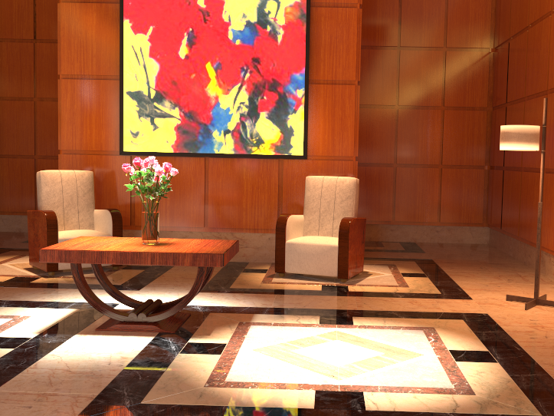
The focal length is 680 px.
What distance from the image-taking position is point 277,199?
730 centimetres

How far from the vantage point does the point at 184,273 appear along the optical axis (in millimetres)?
6640

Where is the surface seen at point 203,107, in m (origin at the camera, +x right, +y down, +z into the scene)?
(-0.77, -1.06, 7.23)

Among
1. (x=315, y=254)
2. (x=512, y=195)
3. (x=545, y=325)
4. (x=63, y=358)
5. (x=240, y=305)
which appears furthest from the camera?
(x=512, y=195)

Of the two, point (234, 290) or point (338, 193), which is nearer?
point (234, 290)

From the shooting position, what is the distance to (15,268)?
22.4ft

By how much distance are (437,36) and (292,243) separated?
4348mm

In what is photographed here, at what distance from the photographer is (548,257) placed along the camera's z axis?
6.81m

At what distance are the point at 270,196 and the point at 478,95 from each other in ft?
12.1

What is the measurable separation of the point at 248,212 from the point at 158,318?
298 centimetres

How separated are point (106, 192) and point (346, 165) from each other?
8.56 feet

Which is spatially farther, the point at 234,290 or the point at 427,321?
the point at 234,290

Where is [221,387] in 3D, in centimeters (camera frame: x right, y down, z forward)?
(-28, 89, 338)

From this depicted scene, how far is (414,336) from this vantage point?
4382 millimetres

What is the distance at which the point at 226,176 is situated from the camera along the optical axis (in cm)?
733

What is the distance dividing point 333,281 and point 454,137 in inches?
152

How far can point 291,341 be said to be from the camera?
4246mm

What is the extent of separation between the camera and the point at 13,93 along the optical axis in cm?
968

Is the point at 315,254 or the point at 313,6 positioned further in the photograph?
the point at 313,6

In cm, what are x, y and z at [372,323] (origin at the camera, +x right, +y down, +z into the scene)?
(67, 81, 472)

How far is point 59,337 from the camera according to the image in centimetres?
429

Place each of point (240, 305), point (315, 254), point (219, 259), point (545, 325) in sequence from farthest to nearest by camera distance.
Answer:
1. point (315, 254)
2. point (240, 305)
3. point (545, 325)
4. point (219, 259)

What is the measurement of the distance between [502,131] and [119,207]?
163 inches
